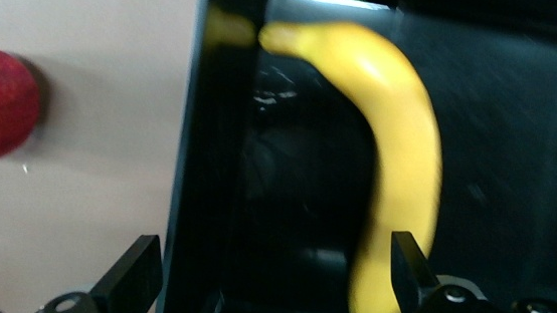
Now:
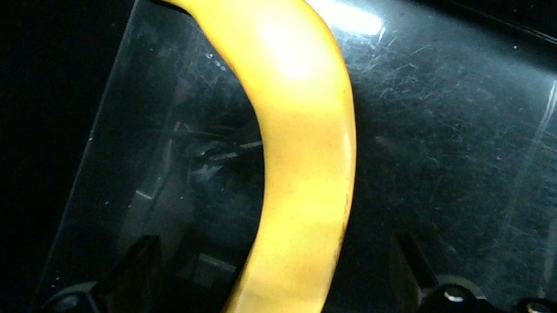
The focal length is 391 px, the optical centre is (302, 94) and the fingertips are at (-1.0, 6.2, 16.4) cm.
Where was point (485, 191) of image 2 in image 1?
[527, 140]
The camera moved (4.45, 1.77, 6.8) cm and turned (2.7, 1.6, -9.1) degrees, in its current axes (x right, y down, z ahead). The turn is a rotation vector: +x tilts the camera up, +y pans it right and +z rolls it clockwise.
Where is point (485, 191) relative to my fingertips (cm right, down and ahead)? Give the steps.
Match in image 1: (527, 140)
Lens distortion: small, but the shift is too small to rely on once the turn is undone
Depth ≈ 17.1 cm
Right of the camera = (x - centre x) * depth / focal length = (485 - 302) * 17.1 / 391 = 8.0 cm
Down from the camera = (y - centre y) * depth / focal length = (191 - 94) * 17.1 / 391 = 4.2 cm
From the fingertips = (right, down, depth) - fingertips = (8.0, 4.2, 17.1) - (-1.0, 6.2, 16.4) = (9.0, -2.0, 0.7) cm
Between the fingers? no
